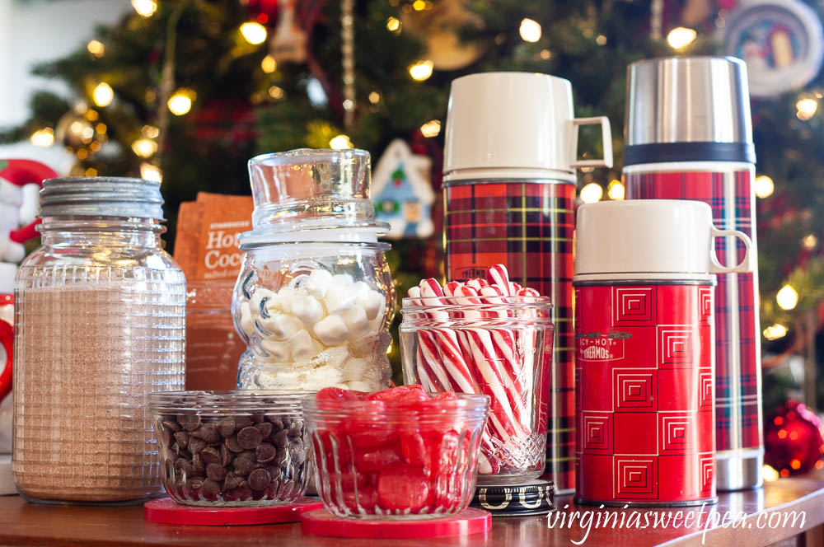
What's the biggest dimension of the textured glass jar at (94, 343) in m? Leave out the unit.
0.195
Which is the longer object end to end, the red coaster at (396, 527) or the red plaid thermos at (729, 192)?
red plaid thermos
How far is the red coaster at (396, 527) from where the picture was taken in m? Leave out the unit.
0.830
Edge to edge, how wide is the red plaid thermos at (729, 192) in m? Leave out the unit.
0.080
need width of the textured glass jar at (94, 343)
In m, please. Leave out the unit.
0.100
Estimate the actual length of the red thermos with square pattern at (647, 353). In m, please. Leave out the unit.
0.180
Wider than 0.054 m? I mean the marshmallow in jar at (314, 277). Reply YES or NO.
YES.
